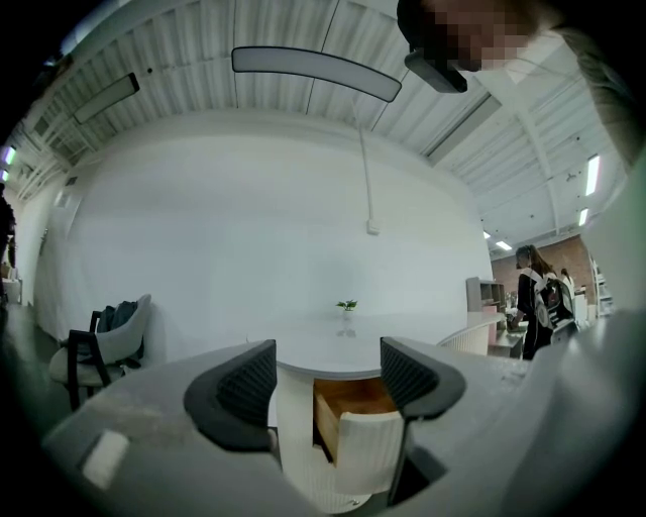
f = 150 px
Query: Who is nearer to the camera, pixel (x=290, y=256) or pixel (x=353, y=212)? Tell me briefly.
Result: Pixel (x=290, y=256) is closer.
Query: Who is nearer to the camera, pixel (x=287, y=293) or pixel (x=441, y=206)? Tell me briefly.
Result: Pixel (x=287, y=293) is closer.
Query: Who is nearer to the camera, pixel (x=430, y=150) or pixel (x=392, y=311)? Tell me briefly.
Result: Pixel (x=392, y=311) is closer.
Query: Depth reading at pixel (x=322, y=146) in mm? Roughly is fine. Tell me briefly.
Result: Close to 1027 millimeters.
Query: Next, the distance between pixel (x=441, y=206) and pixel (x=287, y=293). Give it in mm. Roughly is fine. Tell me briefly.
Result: 1641 millimeters or so.
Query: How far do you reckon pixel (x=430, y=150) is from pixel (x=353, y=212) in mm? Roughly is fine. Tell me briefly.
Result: Roughly 1519 millimeters in a straight line.
